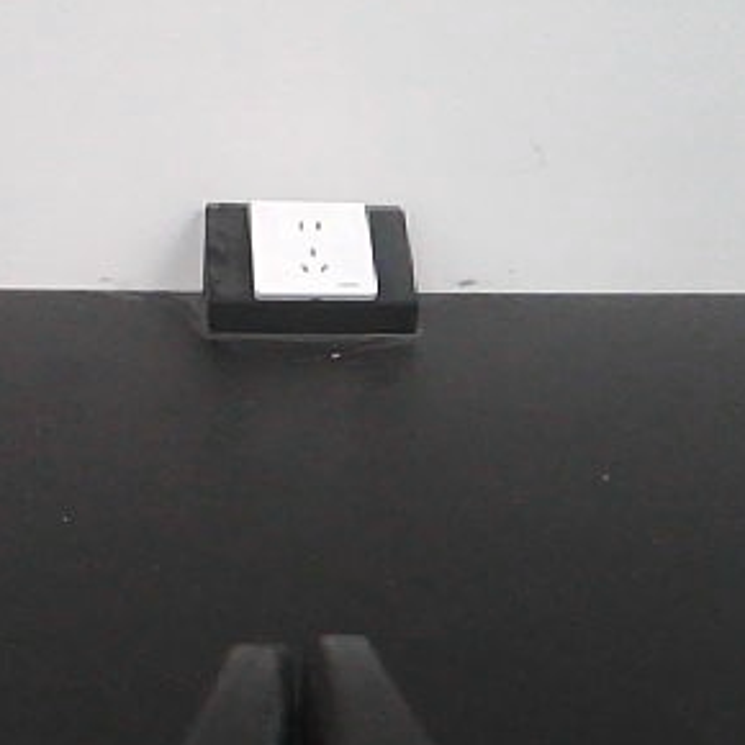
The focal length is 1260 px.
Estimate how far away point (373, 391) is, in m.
0.791
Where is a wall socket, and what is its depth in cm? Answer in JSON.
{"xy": [309, 247], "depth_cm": 88.8}
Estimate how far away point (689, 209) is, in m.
0.962
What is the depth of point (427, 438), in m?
0.735
